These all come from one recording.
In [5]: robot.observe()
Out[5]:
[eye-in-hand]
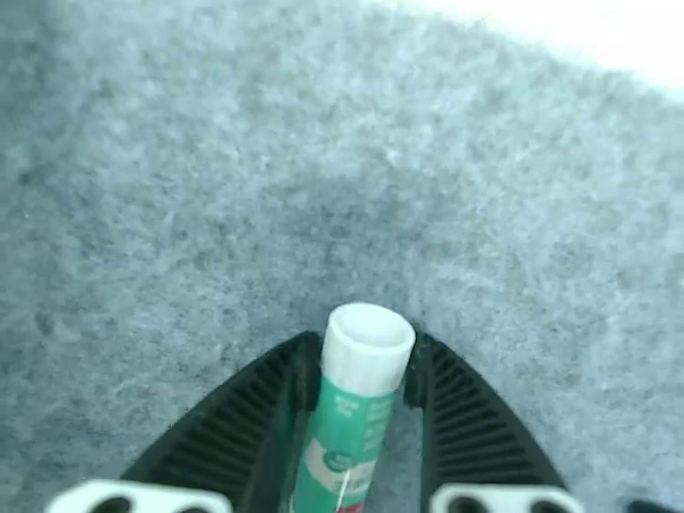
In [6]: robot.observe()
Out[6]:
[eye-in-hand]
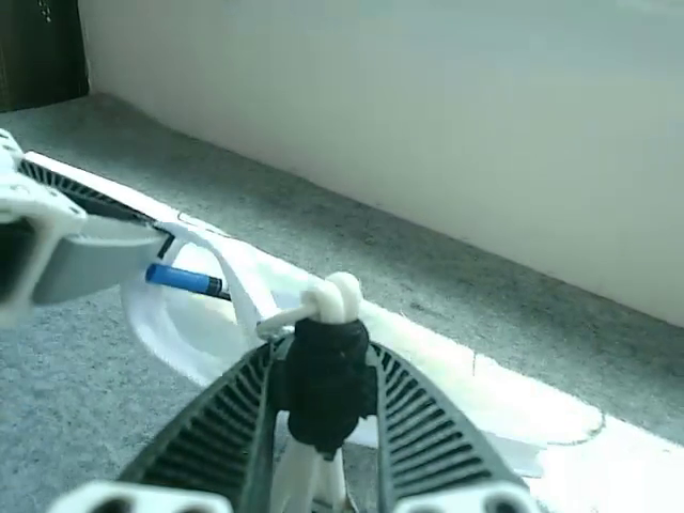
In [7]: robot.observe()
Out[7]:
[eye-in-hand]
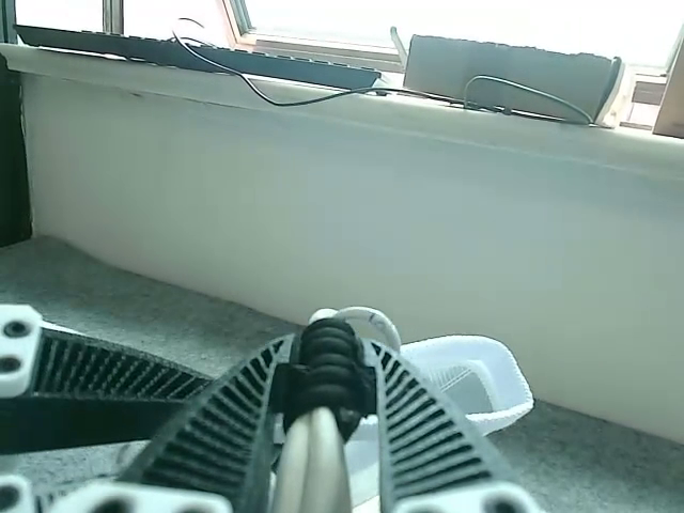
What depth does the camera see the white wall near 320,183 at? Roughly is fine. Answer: 20 in
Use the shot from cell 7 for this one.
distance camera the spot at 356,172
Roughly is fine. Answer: 19 in
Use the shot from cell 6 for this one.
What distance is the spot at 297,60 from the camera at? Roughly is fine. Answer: 20 in
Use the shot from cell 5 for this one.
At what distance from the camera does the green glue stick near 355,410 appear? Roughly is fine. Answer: 4 in
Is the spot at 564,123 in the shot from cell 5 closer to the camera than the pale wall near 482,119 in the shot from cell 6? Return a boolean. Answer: true
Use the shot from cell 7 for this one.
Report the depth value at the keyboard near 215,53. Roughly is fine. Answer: 18 in
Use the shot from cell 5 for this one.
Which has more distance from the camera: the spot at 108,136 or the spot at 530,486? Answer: the spot at 108,136
